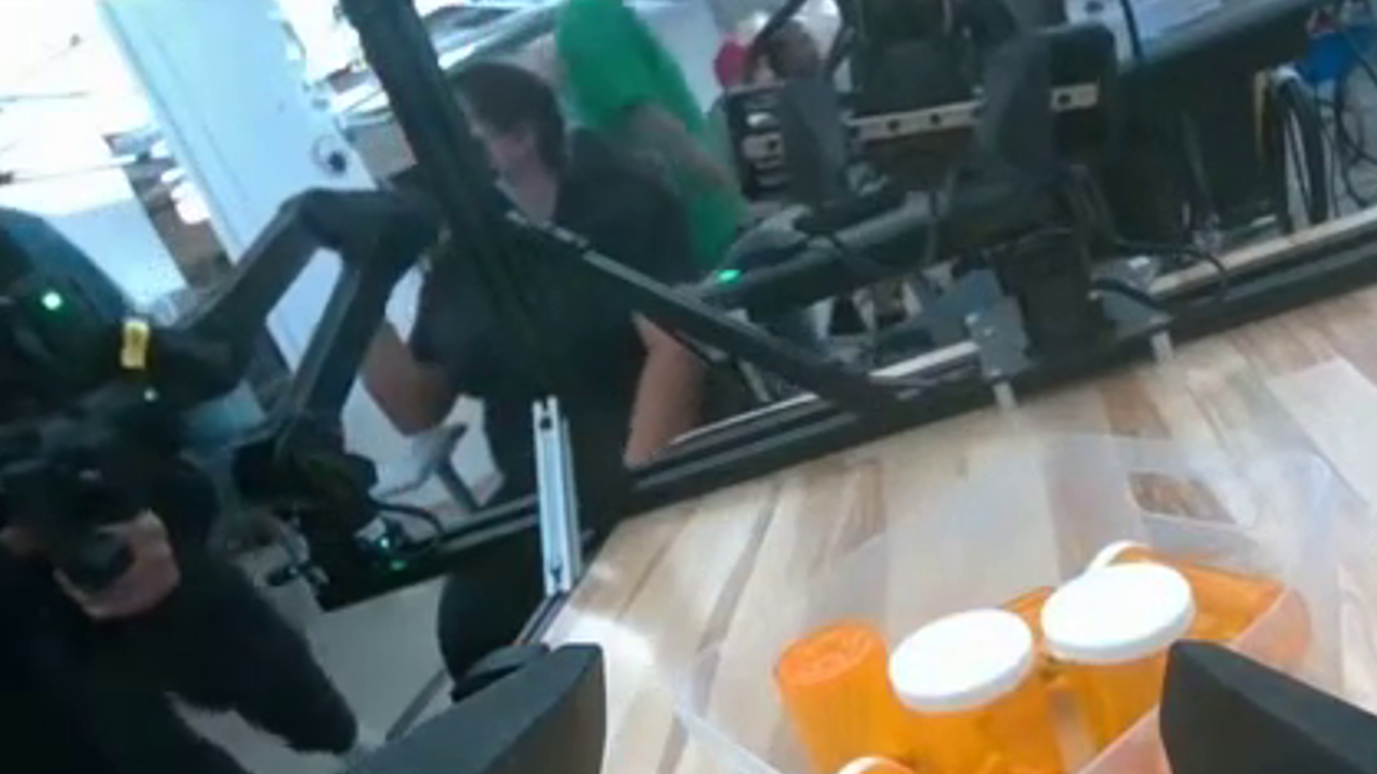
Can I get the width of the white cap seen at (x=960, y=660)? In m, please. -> 0.043 meters
